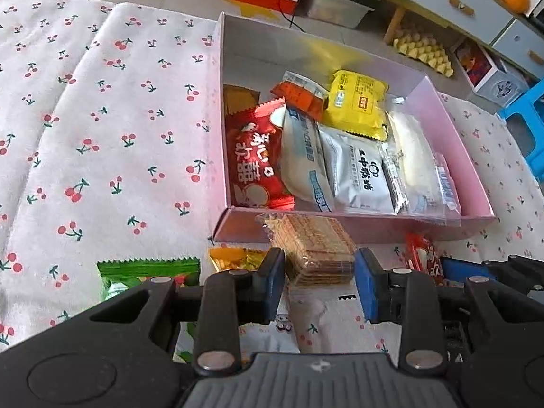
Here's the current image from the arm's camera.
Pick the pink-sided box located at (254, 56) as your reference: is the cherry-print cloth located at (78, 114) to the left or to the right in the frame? Left
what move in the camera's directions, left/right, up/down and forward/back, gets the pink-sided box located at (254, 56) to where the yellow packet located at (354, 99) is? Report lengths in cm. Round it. Right by 10 centimetres, down by 5 centimetres, back by 1 centimetre
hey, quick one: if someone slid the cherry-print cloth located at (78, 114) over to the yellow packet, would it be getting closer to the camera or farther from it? Farther
